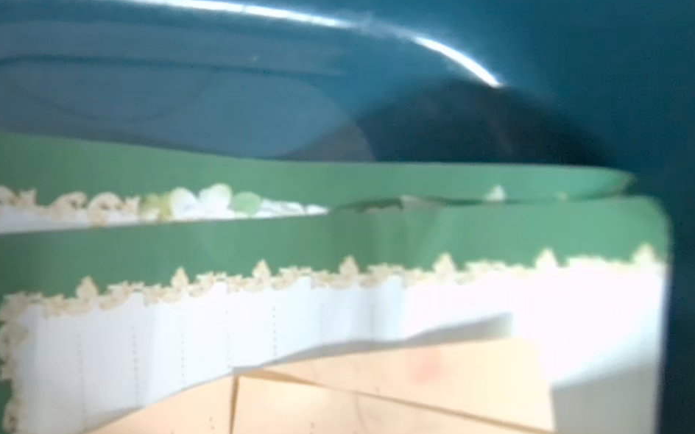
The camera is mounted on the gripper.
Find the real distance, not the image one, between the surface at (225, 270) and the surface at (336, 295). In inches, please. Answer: 0.9
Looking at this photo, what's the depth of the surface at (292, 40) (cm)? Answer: 9.2
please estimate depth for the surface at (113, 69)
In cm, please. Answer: 7.9
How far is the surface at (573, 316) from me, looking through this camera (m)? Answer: 0.107
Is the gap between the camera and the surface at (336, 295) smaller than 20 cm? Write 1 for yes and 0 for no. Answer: 1
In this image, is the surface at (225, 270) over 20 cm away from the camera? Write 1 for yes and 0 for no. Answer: 0
